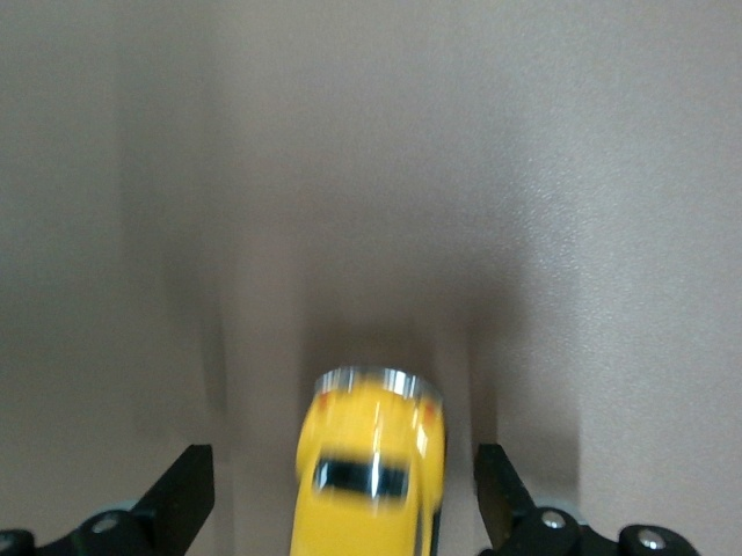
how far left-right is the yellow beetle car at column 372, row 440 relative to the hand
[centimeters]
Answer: Right by 1.0 cm
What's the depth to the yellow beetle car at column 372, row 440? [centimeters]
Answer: Roughly 11.9 cm
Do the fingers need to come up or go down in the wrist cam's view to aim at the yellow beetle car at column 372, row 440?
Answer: Up
